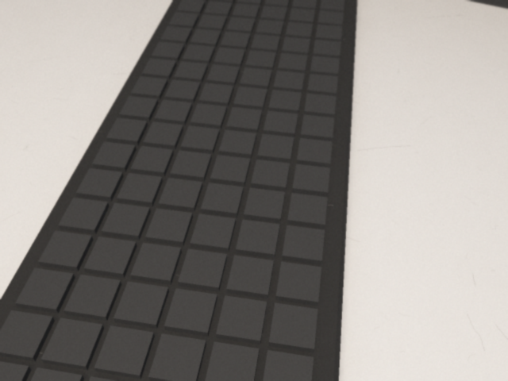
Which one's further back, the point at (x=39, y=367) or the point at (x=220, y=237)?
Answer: The point at (x=220, y=237).
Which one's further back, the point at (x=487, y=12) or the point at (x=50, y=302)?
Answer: The point at (x=487, y=12).
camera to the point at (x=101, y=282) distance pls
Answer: 19.7 centimeters.
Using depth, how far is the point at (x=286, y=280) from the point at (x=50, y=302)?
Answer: 8.9 centimeters.
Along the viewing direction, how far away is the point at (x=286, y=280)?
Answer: 19.9 centimeters.
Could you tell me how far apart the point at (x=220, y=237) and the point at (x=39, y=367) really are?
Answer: 8.1 centimeters.
